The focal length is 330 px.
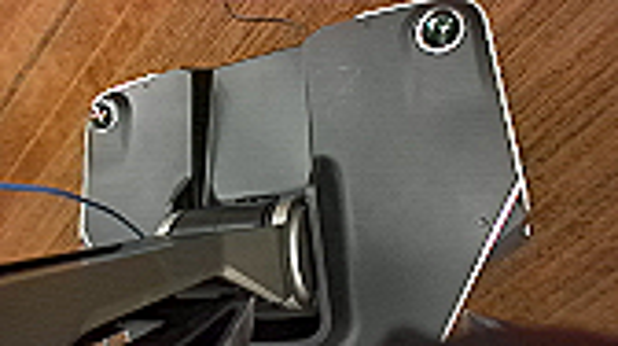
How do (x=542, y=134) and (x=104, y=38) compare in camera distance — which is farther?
(x=104, y=38)

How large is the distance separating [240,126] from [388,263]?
0.985 feet

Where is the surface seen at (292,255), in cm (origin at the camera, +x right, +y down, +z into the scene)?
(-1.5, 8.2, 33.0)

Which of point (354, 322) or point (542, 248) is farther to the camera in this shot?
point (542, 248)

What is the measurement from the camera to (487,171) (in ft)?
1.178

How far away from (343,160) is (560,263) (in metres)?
0.463

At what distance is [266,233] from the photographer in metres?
0.313

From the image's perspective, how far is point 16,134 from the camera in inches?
39.61

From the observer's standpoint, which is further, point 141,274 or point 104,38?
point 104,38

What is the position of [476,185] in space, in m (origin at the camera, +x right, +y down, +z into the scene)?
(0.183, 0.014, 0.361)

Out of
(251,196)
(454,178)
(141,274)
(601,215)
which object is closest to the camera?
(141,274)

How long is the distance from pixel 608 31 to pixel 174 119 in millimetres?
726

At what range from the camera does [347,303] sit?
0.378 meters

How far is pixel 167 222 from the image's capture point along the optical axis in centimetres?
36.0

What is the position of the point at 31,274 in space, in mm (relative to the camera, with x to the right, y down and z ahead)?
(-127, 47, 152)

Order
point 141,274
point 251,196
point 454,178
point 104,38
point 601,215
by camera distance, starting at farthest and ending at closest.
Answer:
point 104,38, point 601,215, point 251,196, point 454,178, point 141,274

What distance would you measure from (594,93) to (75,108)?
3.949 feet

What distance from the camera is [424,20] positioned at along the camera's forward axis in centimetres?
39.2

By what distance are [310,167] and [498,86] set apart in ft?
0.791

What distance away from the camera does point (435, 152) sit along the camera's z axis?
38.1cm

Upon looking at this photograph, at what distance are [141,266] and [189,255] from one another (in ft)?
0.120

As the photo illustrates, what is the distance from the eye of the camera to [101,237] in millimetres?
535

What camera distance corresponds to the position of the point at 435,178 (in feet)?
1.235
